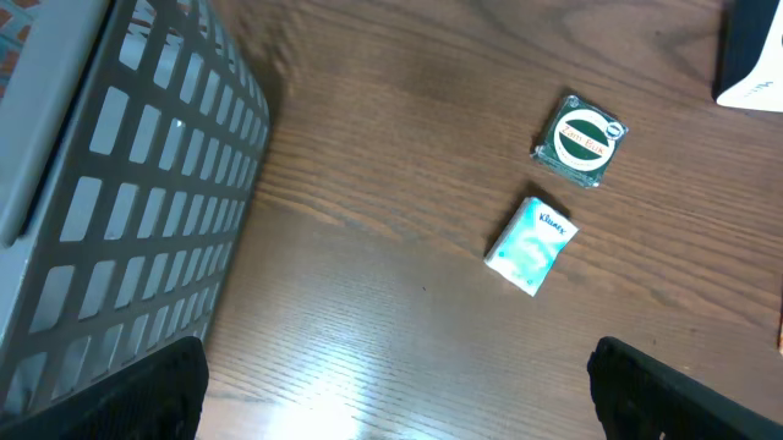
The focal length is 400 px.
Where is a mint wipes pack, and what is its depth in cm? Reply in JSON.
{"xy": [540, 231], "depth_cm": 34.8}
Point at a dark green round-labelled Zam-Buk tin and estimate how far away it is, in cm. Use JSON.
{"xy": [585, 133], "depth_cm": 35.8}
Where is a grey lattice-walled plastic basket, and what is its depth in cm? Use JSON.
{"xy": [135, 111], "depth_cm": 16.9}
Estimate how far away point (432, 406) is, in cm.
37.5
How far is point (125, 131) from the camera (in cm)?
16.6
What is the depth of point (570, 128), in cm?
35.9
